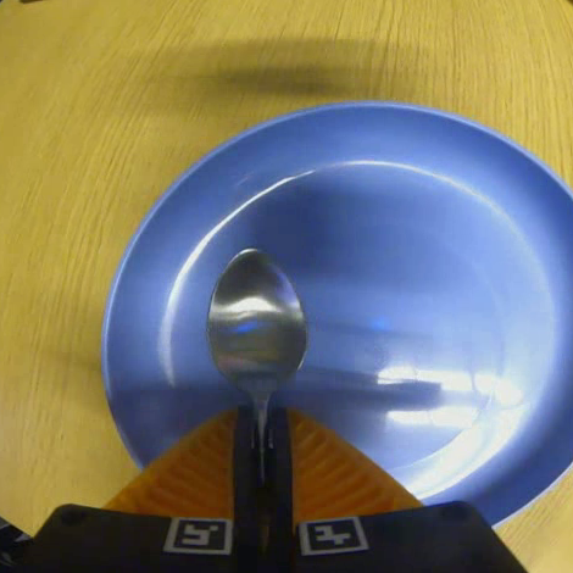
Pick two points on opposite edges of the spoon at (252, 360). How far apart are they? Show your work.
Real size ≈ 3.7 cm
Edges: (221, 372), (307, 341)
Apparent size = sqrt((307 - 221)^2 + (372 - 341)^2) = 91 px
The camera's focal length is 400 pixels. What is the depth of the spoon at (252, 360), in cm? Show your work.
Depth = focal length * real size / apparent size = 400 * 3.7 / 91 = 16.3 cm
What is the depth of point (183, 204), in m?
0.17
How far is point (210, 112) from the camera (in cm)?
20.3
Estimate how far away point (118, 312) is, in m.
0.16
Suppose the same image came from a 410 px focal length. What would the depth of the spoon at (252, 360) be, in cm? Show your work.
Depth = focal length * real size / apparent size = 410 * 3.7 / 91 = 16.7 cm
